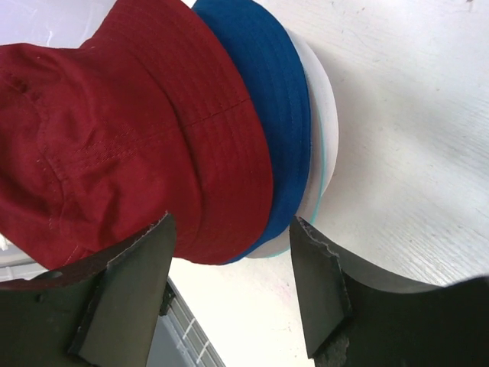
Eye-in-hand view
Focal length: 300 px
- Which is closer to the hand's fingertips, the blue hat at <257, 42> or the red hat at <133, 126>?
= red hat
